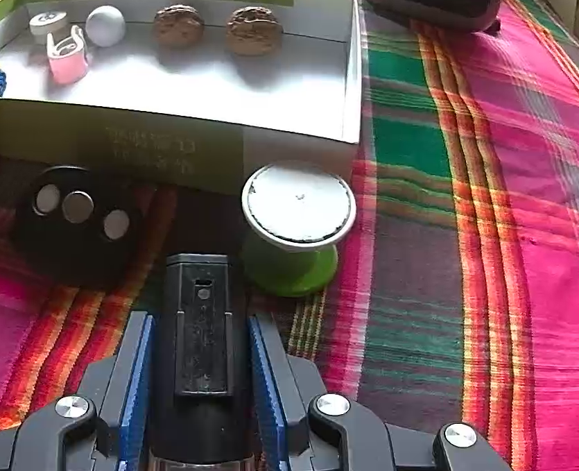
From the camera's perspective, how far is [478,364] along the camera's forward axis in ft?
0.430

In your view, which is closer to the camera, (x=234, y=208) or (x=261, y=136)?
(x=261, y=136)

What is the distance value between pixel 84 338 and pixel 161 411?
1.69 inches

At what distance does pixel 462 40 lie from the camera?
11.05 inches

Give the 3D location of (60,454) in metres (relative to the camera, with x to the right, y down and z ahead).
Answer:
(-0.037, 0.039, 0.059)

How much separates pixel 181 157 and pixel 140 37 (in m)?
0.140

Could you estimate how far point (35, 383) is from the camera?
110mm

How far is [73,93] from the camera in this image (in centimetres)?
19.7

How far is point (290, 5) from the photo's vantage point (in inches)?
9.14

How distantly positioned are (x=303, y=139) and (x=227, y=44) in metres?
0.135

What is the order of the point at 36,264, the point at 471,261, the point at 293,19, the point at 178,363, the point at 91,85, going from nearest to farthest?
the point at 178,363
the point at 36,264
the point at 471,261
the point at 91,85
the point at 293,19

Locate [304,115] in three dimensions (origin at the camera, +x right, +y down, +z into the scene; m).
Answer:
(0.008, -0.056, 0.197)

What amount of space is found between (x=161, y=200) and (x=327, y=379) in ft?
0.298

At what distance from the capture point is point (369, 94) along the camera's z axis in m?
0.217

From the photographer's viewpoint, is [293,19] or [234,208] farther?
[293,19]

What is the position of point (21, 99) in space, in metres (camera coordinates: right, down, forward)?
(-0.101, -0.053, 0.135)

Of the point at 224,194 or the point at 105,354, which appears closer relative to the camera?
the point at 105,354

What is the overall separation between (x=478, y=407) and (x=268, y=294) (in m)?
0.081

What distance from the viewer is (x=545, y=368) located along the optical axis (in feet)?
0.430

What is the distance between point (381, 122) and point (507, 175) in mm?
69

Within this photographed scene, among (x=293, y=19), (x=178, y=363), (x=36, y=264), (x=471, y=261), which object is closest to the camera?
(x=178, y=363)

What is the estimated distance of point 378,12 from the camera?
0.947 ft

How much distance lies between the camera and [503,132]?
211mm
